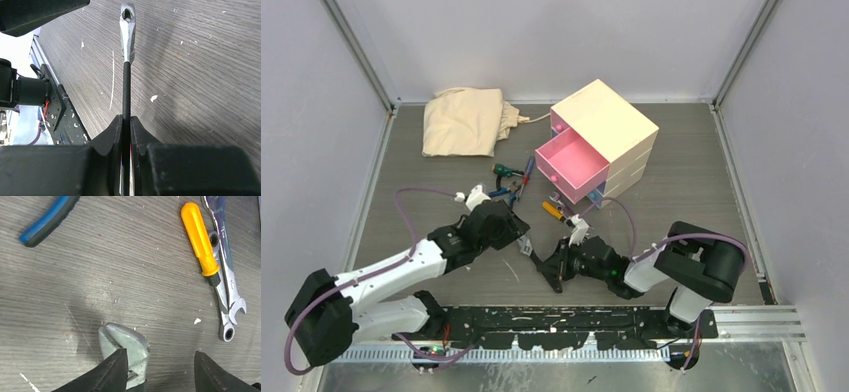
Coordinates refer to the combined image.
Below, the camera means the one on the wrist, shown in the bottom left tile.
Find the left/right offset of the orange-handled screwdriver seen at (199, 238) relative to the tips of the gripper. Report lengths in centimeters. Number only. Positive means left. -3.7
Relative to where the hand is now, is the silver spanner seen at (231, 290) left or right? right
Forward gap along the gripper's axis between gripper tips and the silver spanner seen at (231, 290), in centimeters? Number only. 14.3
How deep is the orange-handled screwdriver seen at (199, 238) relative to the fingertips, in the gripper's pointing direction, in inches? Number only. 5.4
